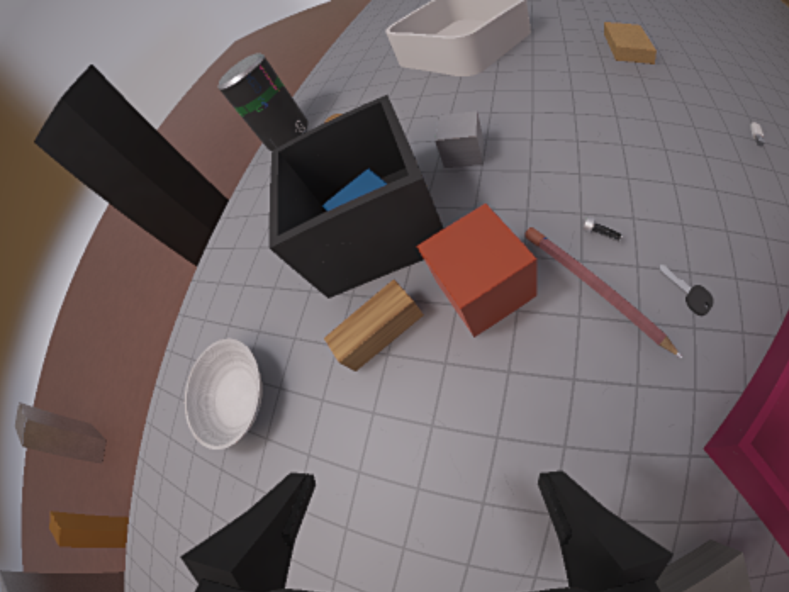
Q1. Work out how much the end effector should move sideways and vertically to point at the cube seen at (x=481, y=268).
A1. Slide 3.1 cm right and 5.4 cm up.

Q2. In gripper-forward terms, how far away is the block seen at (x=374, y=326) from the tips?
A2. Something like 13.8 cm.

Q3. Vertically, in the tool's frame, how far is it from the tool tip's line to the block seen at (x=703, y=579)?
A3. Just 8.2 cm down.

